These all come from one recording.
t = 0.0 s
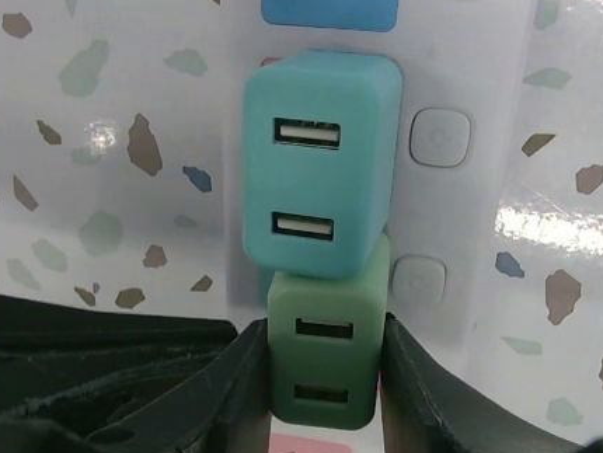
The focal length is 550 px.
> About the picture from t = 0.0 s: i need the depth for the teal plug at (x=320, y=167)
~104 millimetres.
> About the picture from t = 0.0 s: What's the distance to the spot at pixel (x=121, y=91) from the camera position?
~190 millimetres.
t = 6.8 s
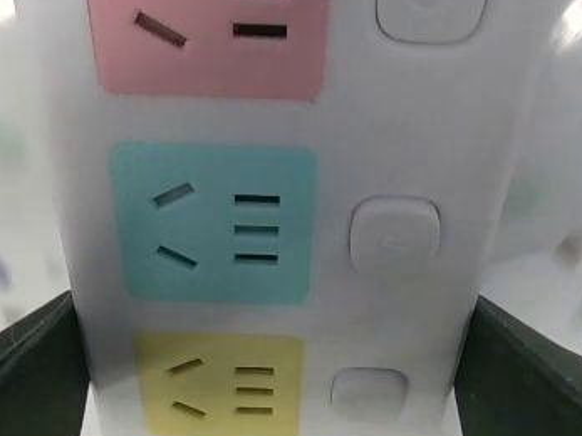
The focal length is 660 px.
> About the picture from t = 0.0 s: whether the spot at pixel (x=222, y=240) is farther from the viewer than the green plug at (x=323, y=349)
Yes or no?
Yes.
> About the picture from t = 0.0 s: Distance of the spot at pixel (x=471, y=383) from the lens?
~202 millimetres.
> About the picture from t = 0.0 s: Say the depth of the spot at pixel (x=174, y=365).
~128 millimetres.
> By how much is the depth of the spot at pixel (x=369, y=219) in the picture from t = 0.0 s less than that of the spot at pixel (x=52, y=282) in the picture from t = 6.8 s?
73 millimetres.
